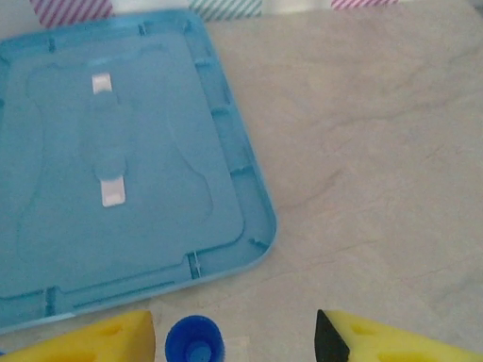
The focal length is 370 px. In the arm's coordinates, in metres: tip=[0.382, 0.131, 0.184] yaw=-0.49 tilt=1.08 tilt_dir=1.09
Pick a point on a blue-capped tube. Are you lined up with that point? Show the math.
Blue-capped tube: at (194, 347)
Going straight down, the gripper lands at: (235, 336)
Gap right in the image ≈ -0.011 m
Gap up in the image ≈ 0.000 m
Image right, in the arm's axes = (cos(yaw), sin(yaw)) = (cos(-0.49), sin(-0.49)) = (0.882, -0.471)
Image up, in the arm's axes = (-sin(yaw), cos(yaw)) = (0.471, 0.882)
Move = gap right × image right + gap up × image up = -0.011 × (0.882, -0.471) + 0.000 × (0.471, 0.882) = (-0.010, 0.005) m
New position = tip + move = (0.382, 0.131) + (-0.010, 0.005) = (0.372, 0.136) m
Distance to move = √((-0.010)² + 0.005²) = 0.011 m
Lined up (within 0.02 m)? 0.011 < 0.02, so yes
